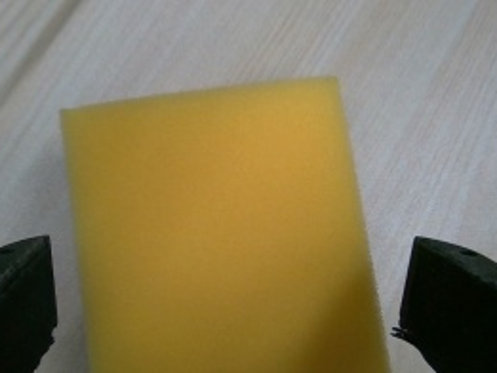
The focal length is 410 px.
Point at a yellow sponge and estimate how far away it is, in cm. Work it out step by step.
Location: (238, 347)
Opposite edges: (84, 298), (368, 264)
Span in pixels = sqrt((368 - 84)^2 + (298 - 264)^2) = 286 px
Real span ≈ 6.8 cm
Depth = focal length * real span / span in pixels = 410 * 6.8 / 286 = 9.7 cm
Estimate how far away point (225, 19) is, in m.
0.138
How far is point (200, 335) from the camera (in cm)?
9.5
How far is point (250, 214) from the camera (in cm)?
9.8
